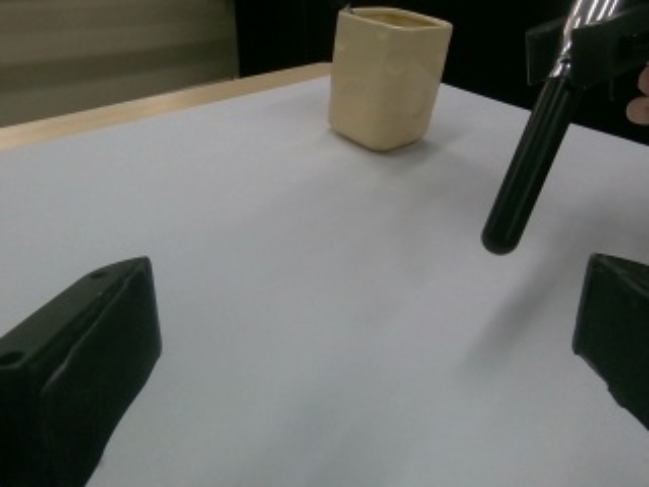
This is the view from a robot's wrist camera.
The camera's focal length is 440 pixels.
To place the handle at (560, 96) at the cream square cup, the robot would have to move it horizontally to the left in the image.
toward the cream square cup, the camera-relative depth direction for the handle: farther
